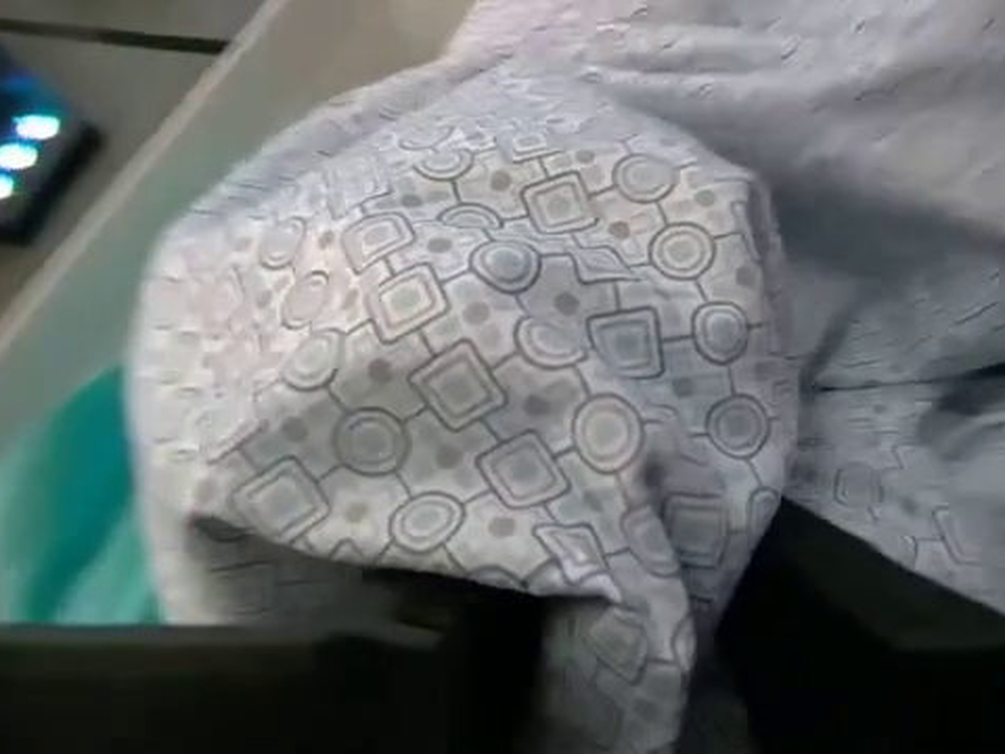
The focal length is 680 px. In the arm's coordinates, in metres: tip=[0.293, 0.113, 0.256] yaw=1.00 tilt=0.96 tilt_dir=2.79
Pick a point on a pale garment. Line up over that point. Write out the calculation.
Pale garment: pixel (484, 359)
Going straight down, the gripper lands at: (616, 501)
Error right in the picture: about -0.003 m
Error up in the picture: about -0.003 m
Picture right, in the arm's axes = (cos(yaw), sin(yaw)) = (cos(1.00), sin(1.00)) = (0.540, 0.841)
Picture up, in the arm's axes = (-sin(yaw), cos(yaw)) = (-0.841, 0.540)
Move = error right * picture right + error up * picture up = -0.003 * (0.540, 0.841) + (-0.003) * (-0.841, 0.540) = (0.001, -0.004) m
New position = tip + move = (0.293, 0.113) + (0.001, -0.004) = (0.294, 0.109) m
Distance to move = sqrt(0.001^2 + (-0.004)^2) = 0.004 m
Lined up before the move (within 0.02 m)? 0.004 < 0.02, so yes
